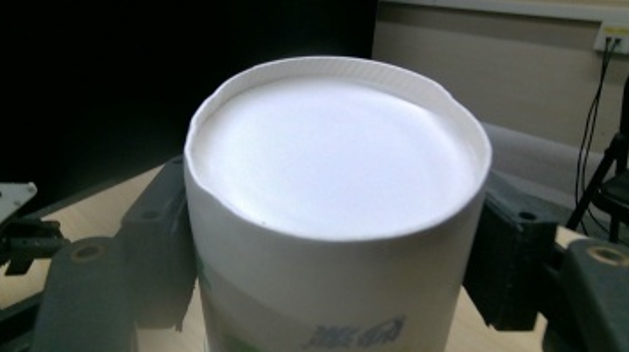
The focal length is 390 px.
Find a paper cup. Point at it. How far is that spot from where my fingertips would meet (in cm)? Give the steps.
Where the fingertips would meet: at (314, 183), depth ~ 11.2 cm
Paper cup: at (339, 151), depth ~ 7.6 cm
Ahead = object depth - fingertip depth = 7.6 - 11.2 = -3.6 cm
Right of the fingertips ~ 0.2 cm
Down from the fingertips ~ -0.9 cm
Straight-line distance = sqrt(ahead**2 + right**2 + down**2) = sqrt((-3.6)**2 + 0.2**2 + (-0.9)**2) = 3.7 cm
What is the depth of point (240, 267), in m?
0.063
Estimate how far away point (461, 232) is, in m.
0.064
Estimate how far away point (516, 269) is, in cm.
7.2
